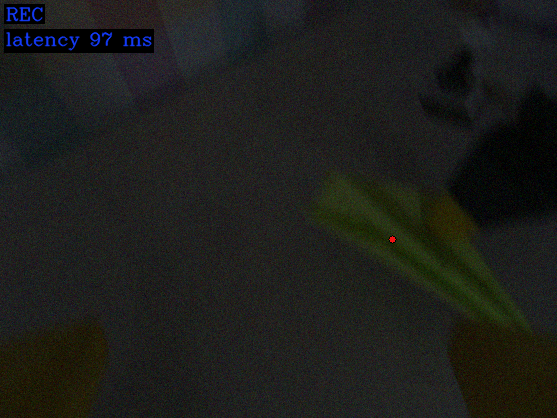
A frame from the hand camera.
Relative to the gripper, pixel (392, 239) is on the right.
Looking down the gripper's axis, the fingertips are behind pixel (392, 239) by 14.8 cm.
